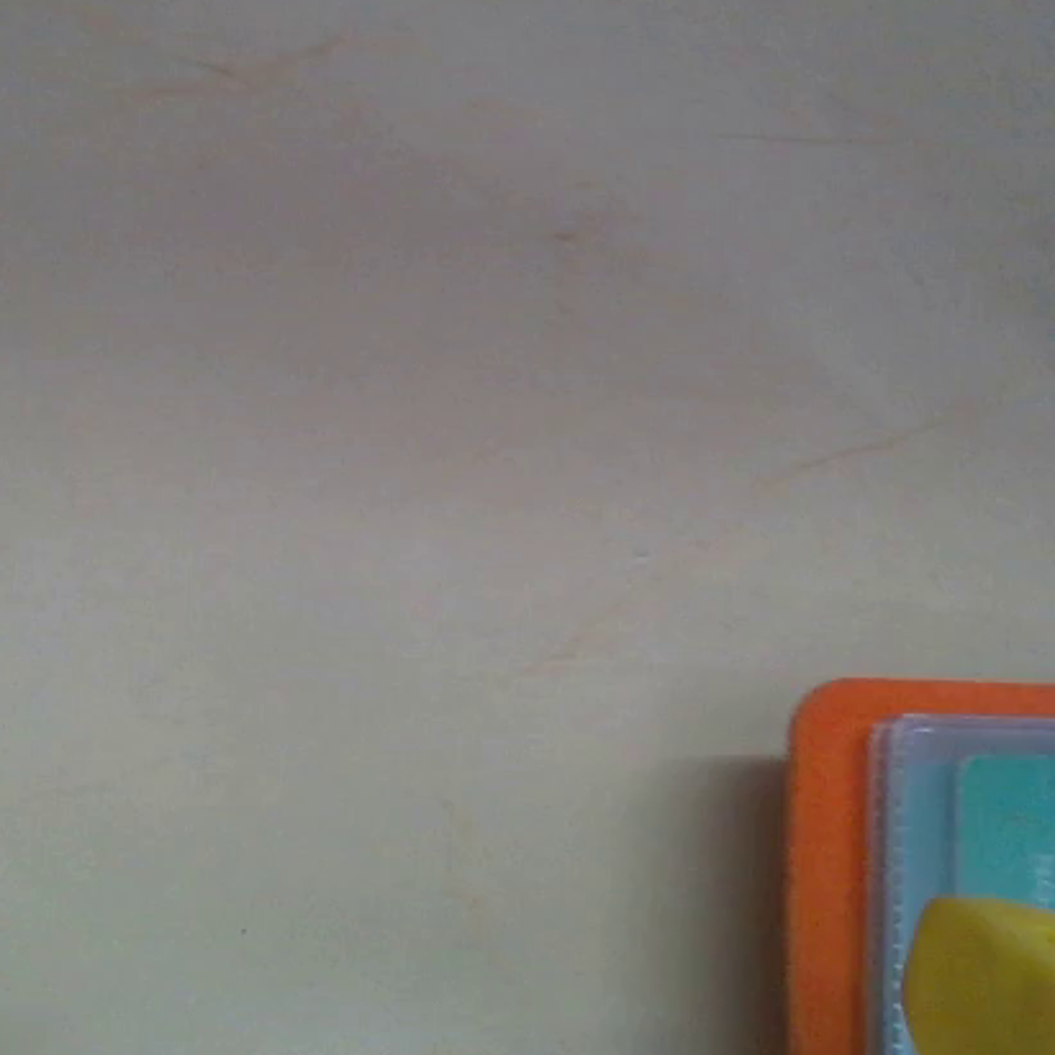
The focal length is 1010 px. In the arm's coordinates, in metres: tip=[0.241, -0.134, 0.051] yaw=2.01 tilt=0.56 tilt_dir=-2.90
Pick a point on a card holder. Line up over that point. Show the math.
Card holder: pixel (825, 889)
Where the gripper would land: (362, 877)
Offset right in the picture ≈ 0.055 m
Offset up in the picture ≈ 0.000 m
Picture right, in the arm's axes = (cos(yaw), sin(yaw)) = (cos(2.01), sin(2.01)) = (-0.425, 0.905)
Picture up, in the arm's axes = (-sin(yaw), cos(yaw)) = (-0.905, -0.425)
Move = offset right * picture right + offset up * picture up = 0.055 * (-0.425, 0.905) + 0.000 * (-0.905, -0.425) = (-0.023, 0.050) m
Target = tip + move = (0.241, -0.134) + (-0.023, 0.050) = (0.218, -0.084) m
Length of the move = sqrt((-0.023)^2 + 0.050^2) = 0.055 m
Lined up before moving (within 0.02 m)? 0.055 >= 0.02, so no
